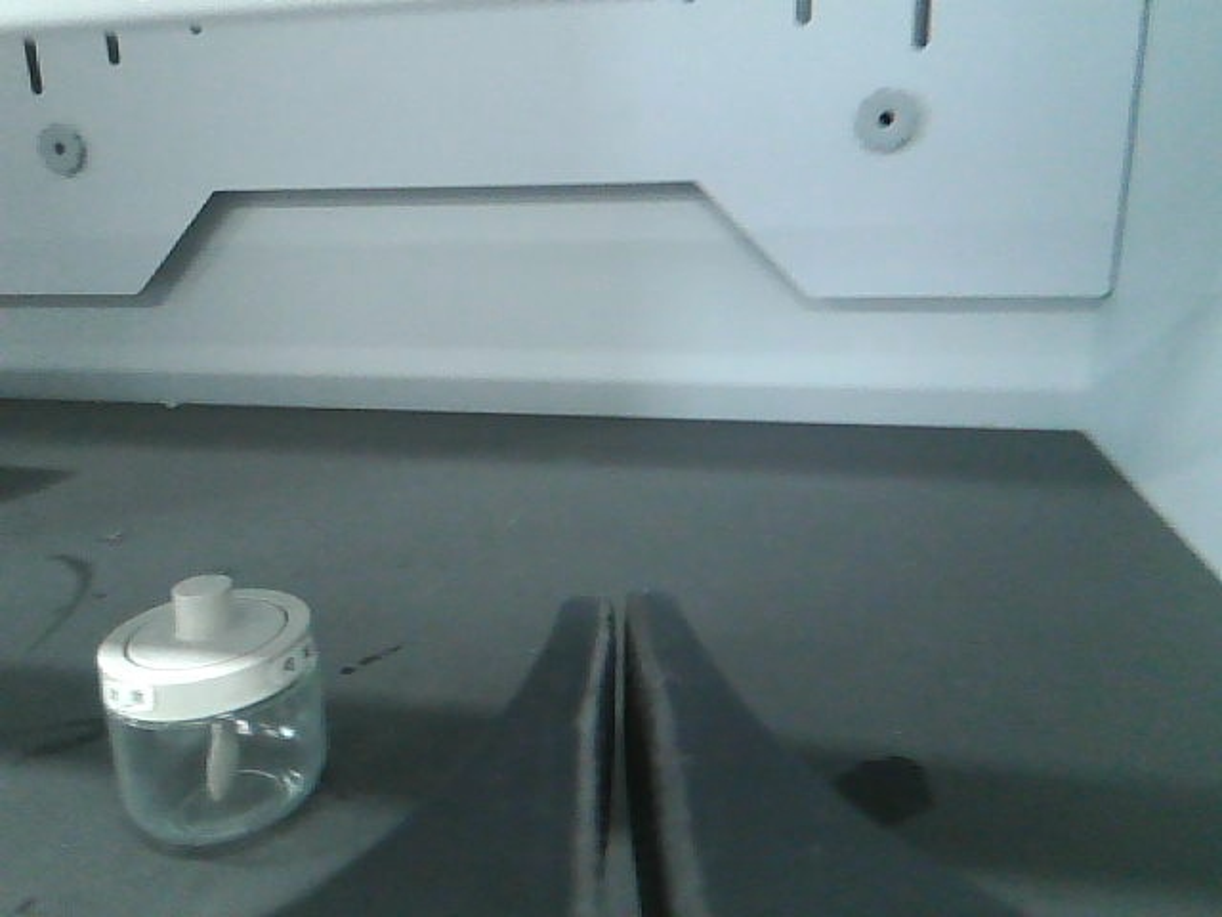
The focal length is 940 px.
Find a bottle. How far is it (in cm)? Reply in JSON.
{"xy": [210, 677], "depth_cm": 35.9}
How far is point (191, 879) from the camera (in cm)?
37.2
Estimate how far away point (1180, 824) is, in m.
0.39
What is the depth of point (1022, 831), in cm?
38.4
